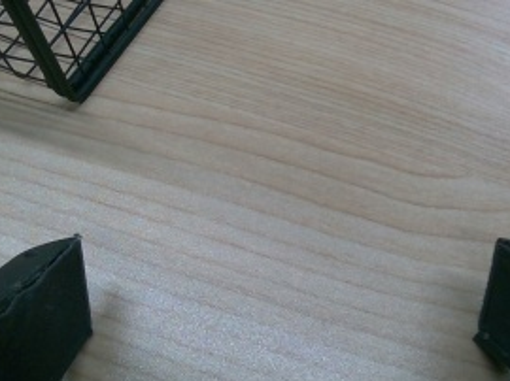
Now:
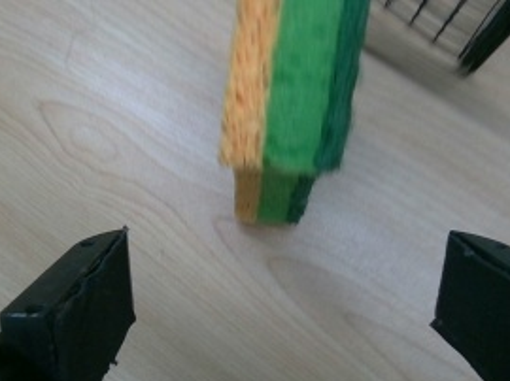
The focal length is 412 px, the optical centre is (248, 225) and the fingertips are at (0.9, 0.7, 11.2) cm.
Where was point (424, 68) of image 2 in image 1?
[11, 106]
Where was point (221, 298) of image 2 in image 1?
out of view
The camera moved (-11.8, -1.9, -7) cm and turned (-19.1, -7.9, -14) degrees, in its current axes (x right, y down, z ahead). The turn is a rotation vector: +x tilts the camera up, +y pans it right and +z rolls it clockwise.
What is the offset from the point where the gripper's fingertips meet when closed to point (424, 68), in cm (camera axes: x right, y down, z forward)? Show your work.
Same point in image 1: (11, 106)
Lens distortion: small
Corrected for the turn = (11, 106) rotated by (19.1, 7.9, 14) degrees = (101, -108)
Parallax in x = 101 - 424 = -323 px
Pixels from centre = 101 - 248 = -147 px
Depth = (focal length * move right - pixels from centre * move ahead) / parallax = (412 * (-11.8) - (-147) * (-7)) / (-323) = (-4861.6 - 1029) / (-323) = -5890.6 / (-323) = 18.2 cm
Right of the camera = (x - centre x) * depth / focal length = (424 - 248) * 18.2 / 412 = 7.8 cm
Down from the camera = (y - centre y) * depth / focal length = (68 - 225) * 18.2 / 412 = -6.9 cm
Offset = (right, down, depth) - fingertips = (7.8, -6.9, 18.2) - (0.9, 0.7, 11.2) = (6.9, -7.6, 7.0) cm
Between the fingers? no
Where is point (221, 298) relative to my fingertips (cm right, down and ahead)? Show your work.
Same point in image 1: out of view, so can't triangulate
Depth by eye ~ 17.3 cm
Right of the camera = (x - centre x) * depth / focal length = (221 - 248) * 17.3 / 412 = -1.1 cm
Down from the camera = (y - centre y) * depth / focal length = (298 - 225) * 17.3 / 412 = 3.1 cm
Offset = (right, down, depth) - fingertips = (-1.1, 3.1, 17.3) - (0.9, 0.7, 11.2) = (-2.0, 2.4, 6.1) cm
Between the fingers? no
